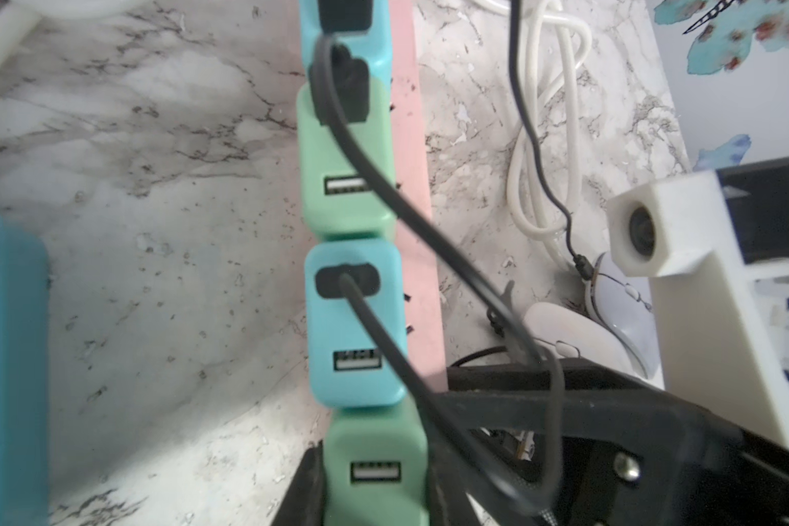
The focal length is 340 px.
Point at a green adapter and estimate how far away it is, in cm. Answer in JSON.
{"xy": [377, 515], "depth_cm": 6.9}
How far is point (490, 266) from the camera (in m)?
0.214
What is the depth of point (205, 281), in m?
0.134
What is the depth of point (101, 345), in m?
0.116
